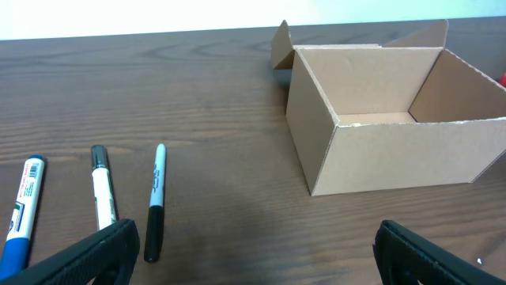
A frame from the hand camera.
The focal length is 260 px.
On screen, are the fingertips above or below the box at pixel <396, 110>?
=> The fingertips appear below the box at pixel <396, 110> in the picture.
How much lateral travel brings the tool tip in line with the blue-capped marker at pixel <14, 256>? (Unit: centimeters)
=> 19.0 cm left to line up with the blue-capped marker at pixel <14, 256>.
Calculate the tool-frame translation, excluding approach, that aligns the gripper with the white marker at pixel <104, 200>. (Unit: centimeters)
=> The alignment correction needed for the white marker at pixel <104, 200> in the gripper's own frame is 14.0 cm left and 8.1 cm down.
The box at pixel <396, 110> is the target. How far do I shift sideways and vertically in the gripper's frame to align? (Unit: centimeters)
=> The in-plane displacement from the gripper axis to the box at pixel <396, 110> amounts to 21.3 cm right and 5.3 cm down.
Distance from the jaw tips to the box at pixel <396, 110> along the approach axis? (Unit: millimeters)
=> 296 mm ahead.
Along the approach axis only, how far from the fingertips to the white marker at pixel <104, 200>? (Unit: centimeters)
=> Something like 11.9 cm.
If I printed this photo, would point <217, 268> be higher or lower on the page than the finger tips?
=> Point <217, 268> is lower in the photo.
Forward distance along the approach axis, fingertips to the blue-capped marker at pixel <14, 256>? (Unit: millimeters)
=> The blue-capped marker at pixel <14, 256>: 70 mm.
